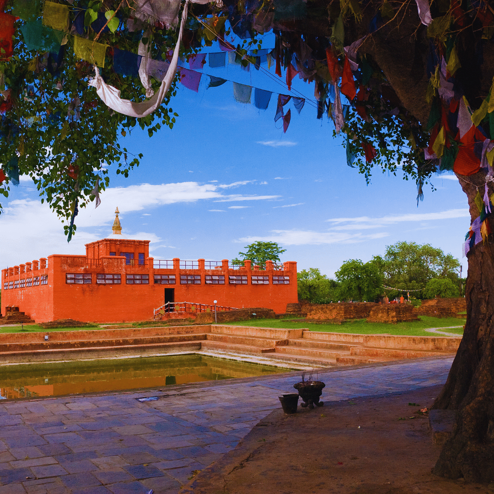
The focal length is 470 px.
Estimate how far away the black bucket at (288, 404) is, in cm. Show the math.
Edge pixels: (278, 396), (299, 396)
Real size: about 26.1 cm
Size in pixels = 299 - 278 = 21 px
Distance = focal length * real size / size in pixels = 470 * 26.1 / 21 = 584.1 cm
